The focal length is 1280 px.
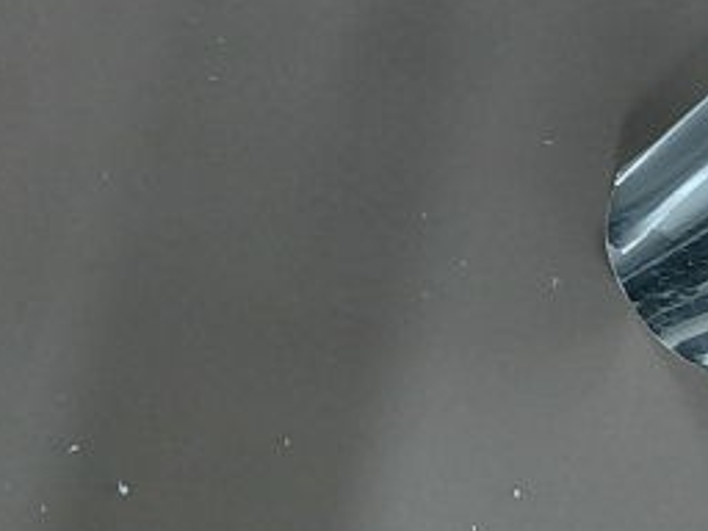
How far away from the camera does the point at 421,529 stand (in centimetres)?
38.7

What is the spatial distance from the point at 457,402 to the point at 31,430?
0.129 meters

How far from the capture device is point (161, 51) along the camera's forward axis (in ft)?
1.293

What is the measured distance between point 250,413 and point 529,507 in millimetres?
88

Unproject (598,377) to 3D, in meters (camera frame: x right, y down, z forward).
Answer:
(0.073, 0.033, 0.382)

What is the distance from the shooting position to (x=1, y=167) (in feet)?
1.309

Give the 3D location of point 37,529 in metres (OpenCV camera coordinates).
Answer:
(-0.095, 0.079, 0.398)

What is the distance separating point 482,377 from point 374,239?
0.053 m

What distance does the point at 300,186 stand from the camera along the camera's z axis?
39.0 centimetres

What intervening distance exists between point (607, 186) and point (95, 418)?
17.0 cm

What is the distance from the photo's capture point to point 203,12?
1.289 feet

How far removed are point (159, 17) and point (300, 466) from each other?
143 millimetres

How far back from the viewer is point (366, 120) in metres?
0.388

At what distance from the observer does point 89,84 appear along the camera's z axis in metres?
0.396

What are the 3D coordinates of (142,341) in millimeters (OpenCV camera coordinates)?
(-64, 23, 395)

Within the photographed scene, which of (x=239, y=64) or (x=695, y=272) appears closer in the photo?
(x=695, y=272)

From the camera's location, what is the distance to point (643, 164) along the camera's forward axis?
36.3 cm

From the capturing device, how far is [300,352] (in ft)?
1.280

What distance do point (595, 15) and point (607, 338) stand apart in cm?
9.8

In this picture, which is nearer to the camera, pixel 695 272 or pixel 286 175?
pixel 695 272

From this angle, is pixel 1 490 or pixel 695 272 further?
pixel 1 490
